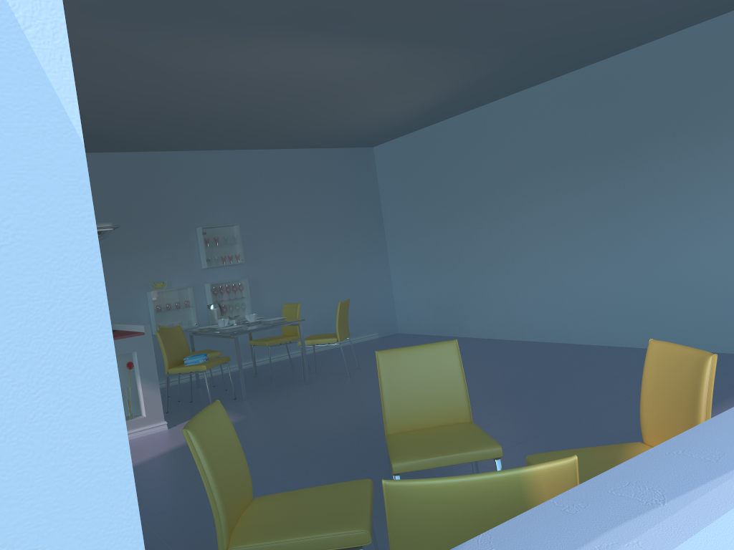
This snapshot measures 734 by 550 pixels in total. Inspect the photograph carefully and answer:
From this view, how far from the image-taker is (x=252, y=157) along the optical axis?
7.44m

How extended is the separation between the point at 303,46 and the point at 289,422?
2.56 metres

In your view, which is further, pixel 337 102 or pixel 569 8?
pixel 337 102

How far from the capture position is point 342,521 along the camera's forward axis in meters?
1.74

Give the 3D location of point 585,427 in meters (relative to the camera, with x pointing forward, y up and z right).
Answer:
(3.46, -0.83, 1.19)

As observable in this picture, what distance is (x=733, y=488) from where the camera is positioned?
86cm

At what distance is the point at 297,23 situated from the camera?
3736mm

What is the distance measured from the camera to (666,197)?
16.6 feet

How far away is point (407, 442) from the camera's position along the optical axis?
2387 mm

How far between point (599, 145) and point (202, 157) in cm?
417

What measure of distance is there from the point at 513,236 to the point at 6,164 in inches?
250

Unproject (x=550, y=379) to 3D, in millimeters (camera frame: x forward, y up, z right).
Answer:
(4681, -773, 1354)

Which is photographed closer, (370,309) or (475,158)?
(475,158)

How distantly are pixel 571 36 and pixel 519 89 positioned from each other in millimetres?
1524

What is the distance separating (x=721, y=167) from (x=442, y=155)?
317 cm

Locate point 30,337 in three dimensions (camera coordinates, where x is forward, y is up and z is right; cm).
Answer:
(37, -4, -20)

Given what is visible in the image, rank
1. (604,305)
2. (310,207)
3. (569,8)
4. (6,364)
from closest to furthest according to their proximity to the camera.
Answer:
(6,364) < (569,8) < (604,305) < (310,207)

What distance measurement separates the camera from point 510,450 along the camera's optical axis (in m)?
3.26

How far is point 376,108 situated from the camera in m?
6.20

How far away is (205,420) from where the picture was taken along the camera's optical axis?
187 centimetres

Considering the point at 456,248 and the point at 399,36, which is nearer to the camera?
the point at 399,36

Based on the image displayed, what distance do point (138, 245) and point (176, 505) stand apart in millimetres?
4086

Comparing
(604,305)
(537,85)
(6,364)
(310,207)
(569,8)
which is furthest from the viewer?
(310,207)
